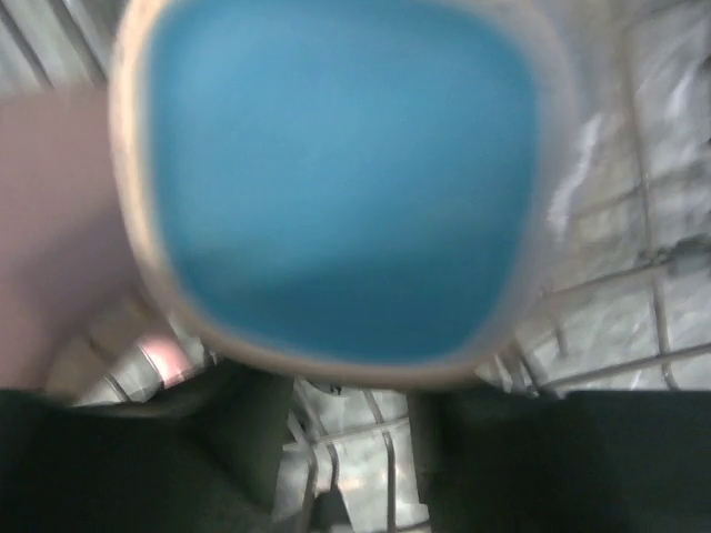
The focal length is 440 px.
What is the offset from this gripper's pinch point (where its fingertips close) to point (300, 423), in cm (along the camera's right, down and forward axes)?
(-3.1, 7.4, 10.2)

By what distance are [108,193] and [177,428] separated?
6.3 cm

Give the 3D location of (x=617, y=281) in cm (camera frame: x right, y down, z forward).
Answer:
(12.2, 0.8, 20.8)

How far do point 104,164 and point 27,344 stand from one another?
47 millimetres

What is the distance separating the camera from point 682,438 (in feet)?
0.102

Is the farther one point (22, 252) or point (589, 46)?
point (589, 46)

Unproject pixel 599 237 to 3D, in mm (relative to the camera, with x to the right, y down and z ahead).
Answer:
(108, -13, 200)

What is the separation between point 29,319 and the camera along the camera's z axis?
0.251 ft

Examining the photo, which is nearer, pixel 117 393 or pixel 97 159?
pixel 97 159

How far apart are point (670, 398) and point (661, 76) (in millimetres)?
187

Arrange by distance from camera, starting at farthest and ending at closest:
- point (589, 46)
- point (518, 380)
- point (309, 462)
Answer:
point (309, 462) → point (518, 380) → point (589, 46)

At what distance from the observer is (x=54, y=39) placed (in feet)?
0.562

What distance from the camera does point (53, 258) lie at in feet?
0.268

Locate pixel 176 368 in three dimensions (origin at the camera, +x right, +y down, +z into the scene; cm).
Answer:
(-7.0, 3.9, 16.1)

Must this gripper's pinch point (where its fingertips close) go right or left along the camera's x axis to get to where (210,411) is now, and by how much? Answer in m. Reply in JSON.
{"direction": "left", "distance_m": 0.021}

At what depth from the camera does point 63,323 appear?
0.270ft

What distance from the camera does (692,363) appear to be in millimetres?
228

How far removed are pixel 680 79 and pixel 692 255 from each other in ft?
0.264

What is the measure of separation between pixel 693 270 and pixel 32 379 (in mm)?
251

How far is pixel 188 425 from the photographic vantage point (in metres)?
0.067

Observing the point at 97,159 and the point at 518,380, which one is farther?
the point at 518,380

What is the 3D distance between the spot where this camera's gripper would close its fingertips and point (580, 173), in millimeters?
121

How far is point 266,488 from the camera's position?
4.54 inches

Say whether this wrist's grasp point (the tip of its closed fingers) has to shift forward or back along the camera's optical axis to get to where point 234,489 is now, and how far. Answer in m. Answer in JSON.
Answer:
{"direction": "back", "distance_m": 0.060}

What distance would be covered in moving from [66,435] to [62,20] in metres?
0.189

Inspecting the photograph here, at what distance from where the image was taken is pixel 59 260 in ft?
0.271

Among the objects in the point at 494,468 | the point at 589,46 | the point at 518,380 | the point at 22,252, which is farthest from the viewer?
the point at 518,380
